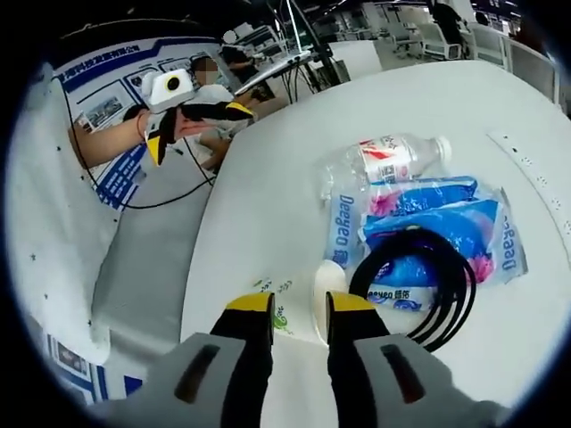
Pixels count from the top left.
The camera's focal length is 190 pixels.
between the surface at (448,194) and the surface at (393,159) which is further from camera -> the surface at (393,159)
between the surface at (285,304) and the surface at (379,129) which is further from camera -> the surface at (379,129)
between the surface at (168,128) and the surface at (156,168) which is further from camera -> the surface at (156,168)
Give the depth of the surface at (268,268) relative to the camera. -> 22.4 centimetres
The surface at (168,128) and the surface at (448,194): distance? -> 38.8 centimetres
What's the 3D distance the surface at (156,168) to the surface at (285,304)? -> 43.5 centimetres
